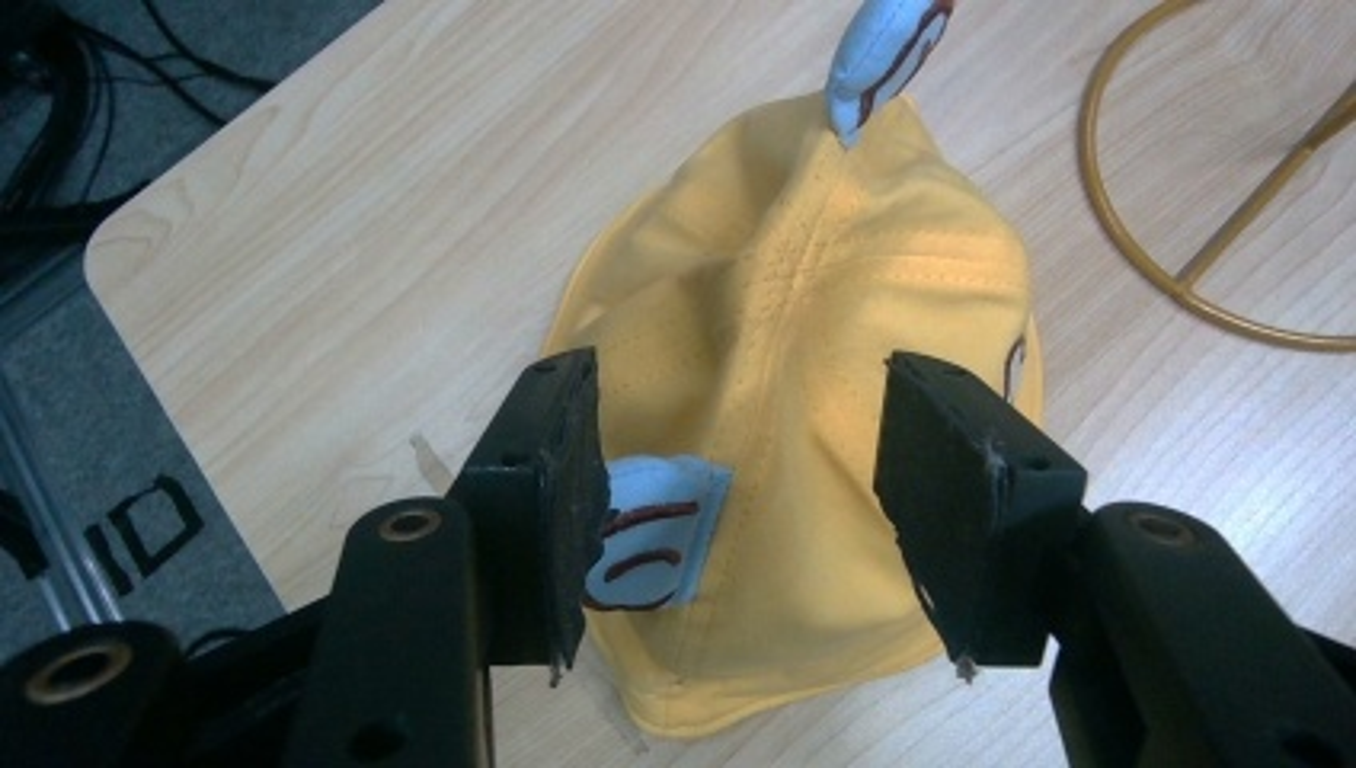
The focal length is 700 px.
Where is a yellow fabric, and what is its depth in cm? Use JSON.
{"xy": [810, 257], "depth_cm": 14.7}
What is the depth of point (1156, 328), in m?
0.26
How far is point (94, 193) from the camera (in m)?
1.09
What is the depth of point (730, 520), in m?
0.15
